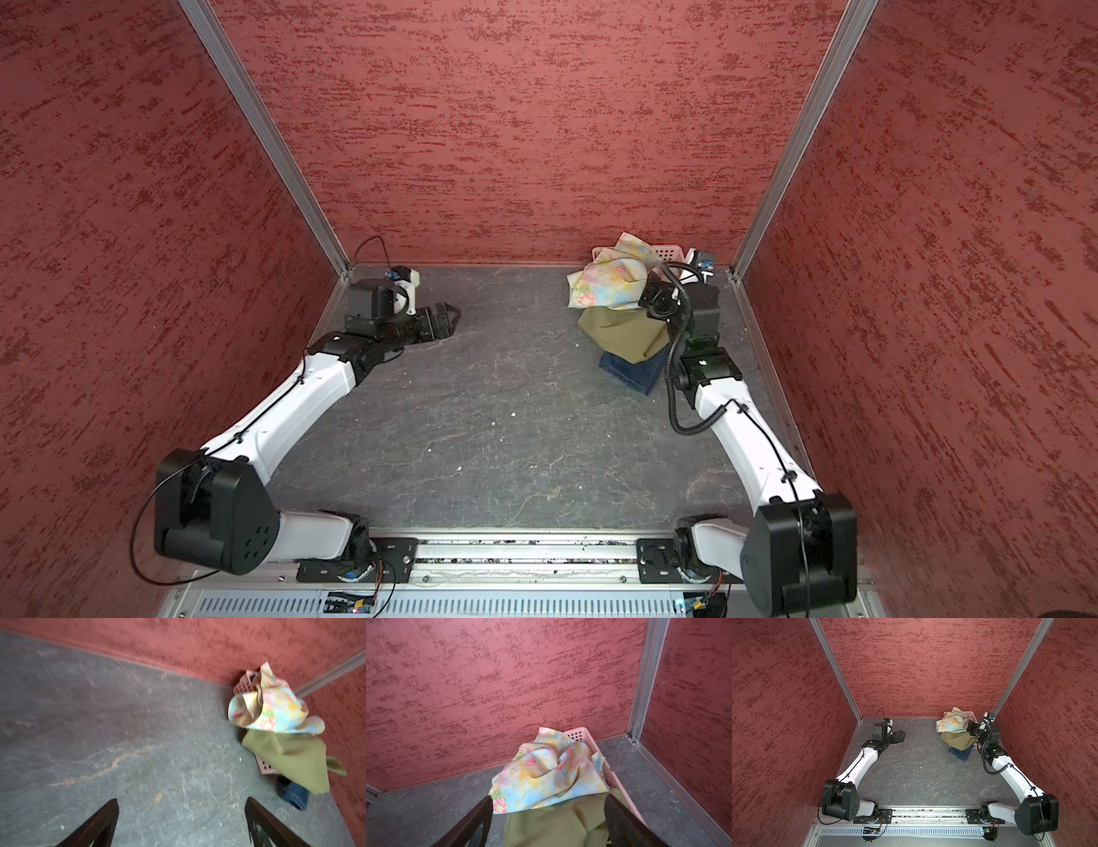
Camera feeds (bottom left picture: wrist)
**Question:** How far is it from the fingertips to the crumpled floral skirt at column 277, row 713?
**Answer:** approximately 37.6 centimetres

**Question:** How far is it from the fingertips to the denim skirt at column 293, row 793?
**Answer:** approximately 38.9 centimetres

